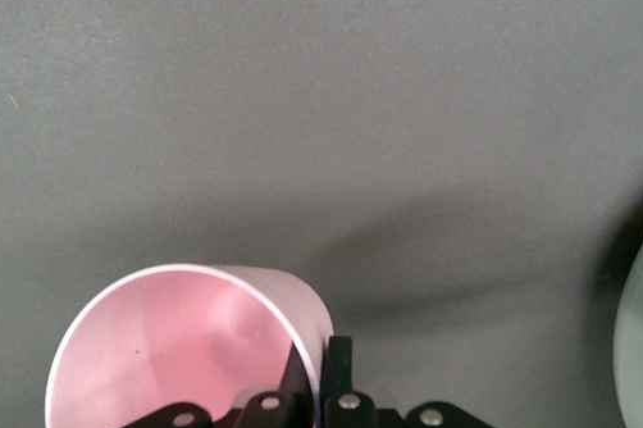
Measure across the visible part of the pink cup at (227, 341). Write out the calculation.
True size ≈ 8.6 cm
Endpoints: (50, 371), (330, 325)
Apparent size = sqrt((330 - 50)^2 + (371 - 325)^2) = 284 px
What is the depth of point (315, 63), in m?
0.229
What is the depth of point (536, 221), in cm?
24.8
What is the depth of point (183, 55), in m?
0.229
